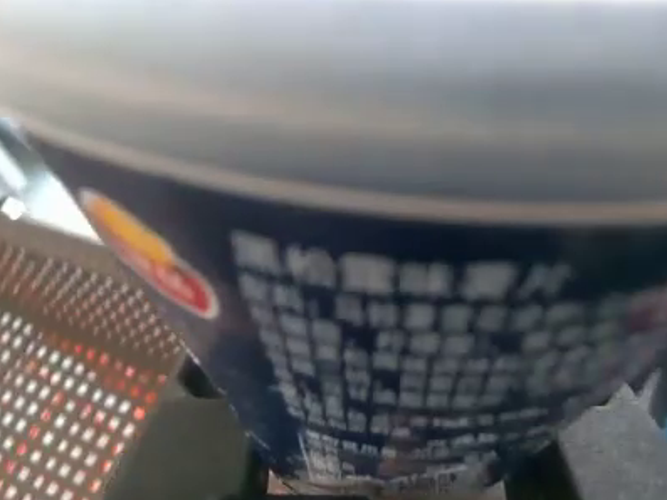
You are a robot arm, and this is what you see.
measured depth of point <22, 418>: 329 mm
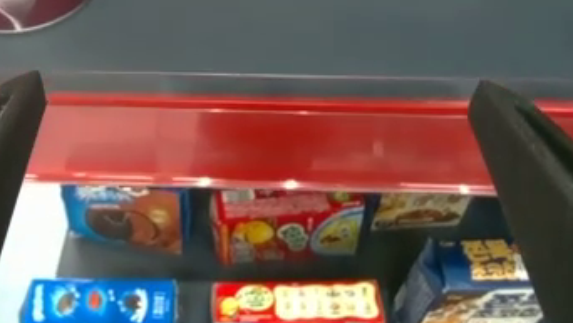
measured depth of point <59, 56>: 208 mm
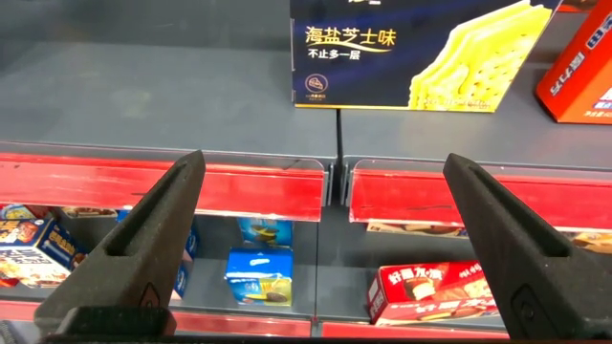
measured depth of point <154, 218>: 86 mm
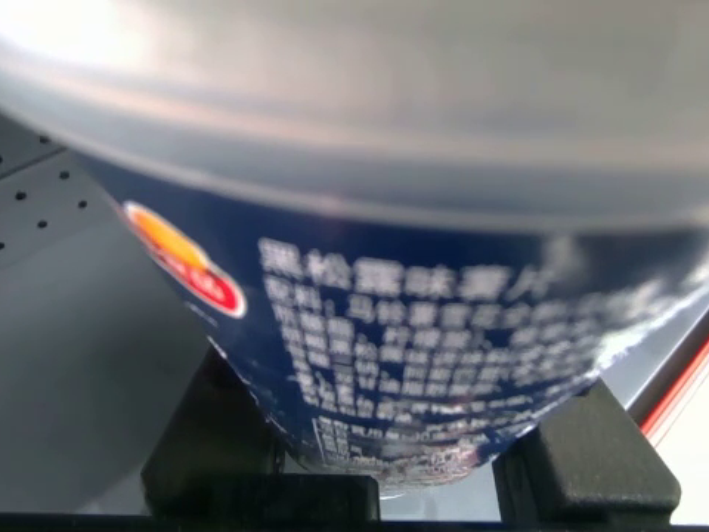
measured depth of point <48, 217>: 269 mm
